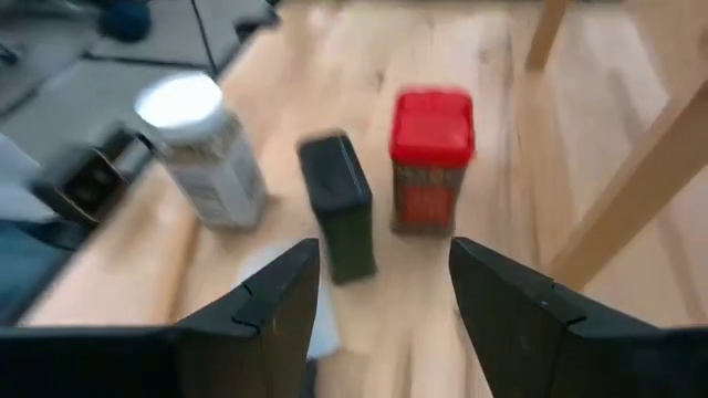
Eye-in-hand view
Seen from the camera, of the surface at (176, 229) and the surface at (17, 76) the further one is the surface at (17, 76).
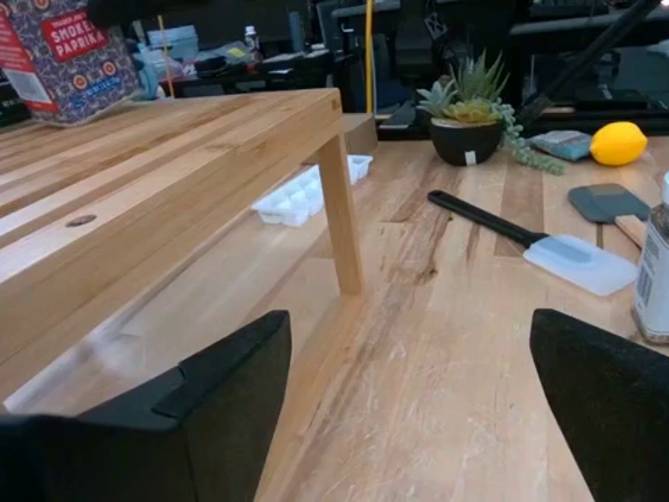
Seen from the camera, of the surface at (531, 123) and the surface at (524, 308) the further one is the surface at (531, 123).
